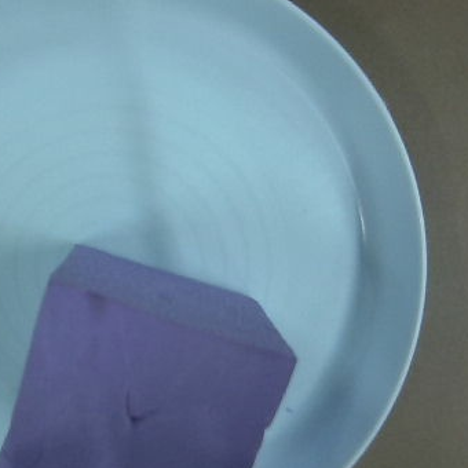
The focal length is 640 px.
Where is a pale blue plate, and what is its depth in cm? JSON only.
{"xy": [108, 99], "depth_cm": 20.3}
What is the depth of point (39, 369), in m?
0.15
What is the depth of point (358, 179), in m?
0.20
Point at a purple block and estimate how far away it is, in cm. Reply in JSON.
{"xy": [141, 431], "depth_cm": 15.5}
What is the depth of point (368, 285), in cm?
20.8
